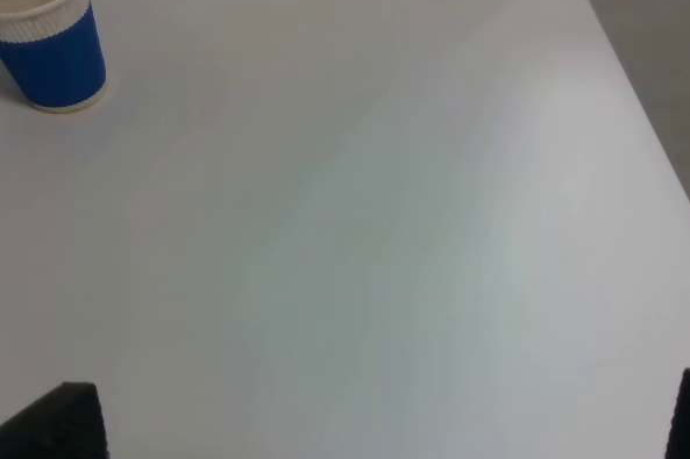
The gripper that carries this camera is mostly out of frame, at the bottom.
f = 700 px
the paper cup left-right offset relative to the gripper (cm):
21.1 to the left
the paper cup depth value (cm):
46.1
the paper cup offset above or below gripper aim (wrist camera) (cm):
3.2 up
